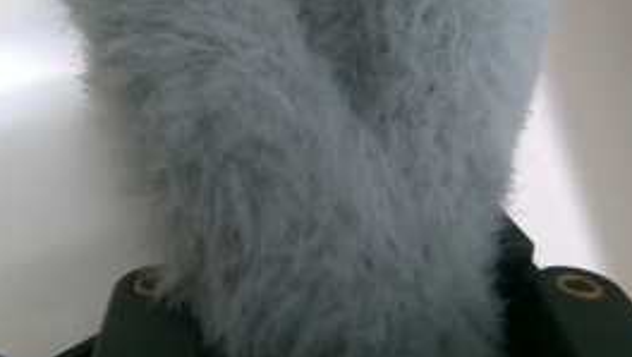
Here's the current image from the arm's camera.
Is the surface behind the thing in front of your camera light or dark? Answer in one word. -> Light
The spot at pixel (94, 243) — depth? A rough figure will do. -> Roughly 13 centimetres.
Relative to the camera, is the spot at pixel (101, 188) nearer than the point located at (321, 178)? -> Nope.
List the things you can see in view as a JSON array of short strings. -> ["fuzzy grey item", "black gripper parts", "white surface"]
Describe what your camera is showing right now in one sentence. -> A fluffy grey item fills the middle of the view, in front of black gripper parts at the bottom edge and a pale background.
depth of the spot at pixel (15, 233)
A rough figure will do. -> Roughly 12 centimetres.
Looking at this photo, what's the depth of the spot at pixel (240, 202)? A rough figure will do. -> Roughly 7 centimetres.
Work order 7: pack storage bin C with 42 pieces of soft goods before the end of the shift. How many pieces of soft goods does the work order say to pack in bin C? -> 42 pieces
